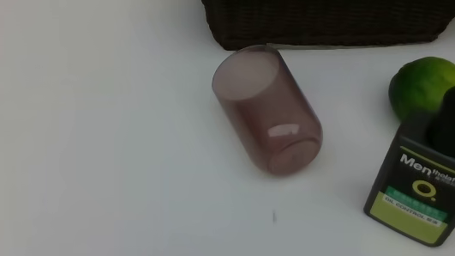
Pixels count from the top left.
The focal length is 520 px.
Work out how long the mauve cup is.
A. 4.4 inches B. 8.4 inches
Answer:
A. 4.4 inches
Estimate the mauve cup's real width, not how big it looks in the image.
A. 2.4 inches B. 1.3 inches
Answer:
A. 2.4 inches
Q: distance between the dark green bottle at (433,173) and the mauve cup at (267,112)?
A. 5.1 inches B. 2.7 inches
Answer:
A. 5.1 inches
